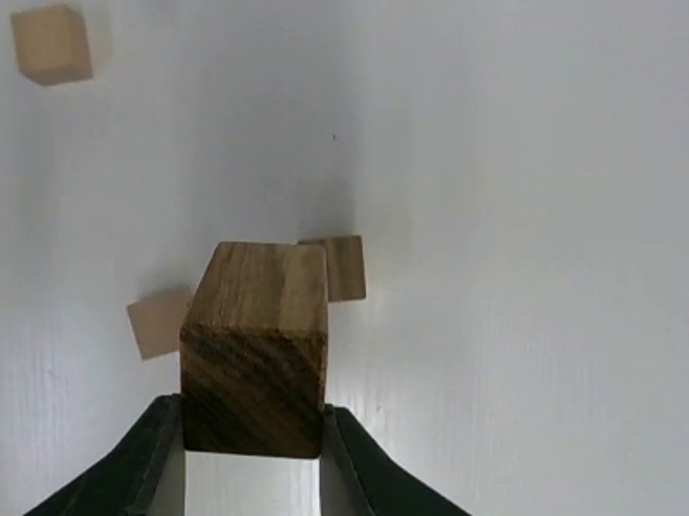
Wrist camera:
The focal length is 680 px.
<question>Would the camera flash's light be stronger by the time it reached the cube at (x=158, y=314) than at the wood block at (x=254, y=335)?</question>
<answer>no</answer>
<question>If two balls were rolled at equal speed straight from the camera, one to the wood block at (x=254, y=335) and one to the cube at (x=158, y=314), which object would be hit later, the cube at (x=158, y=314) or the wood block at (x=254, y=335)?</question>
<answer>the cube</answer>
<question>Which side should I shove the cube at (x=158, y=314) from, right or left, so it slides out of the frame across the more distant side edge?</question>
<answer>left</answer>
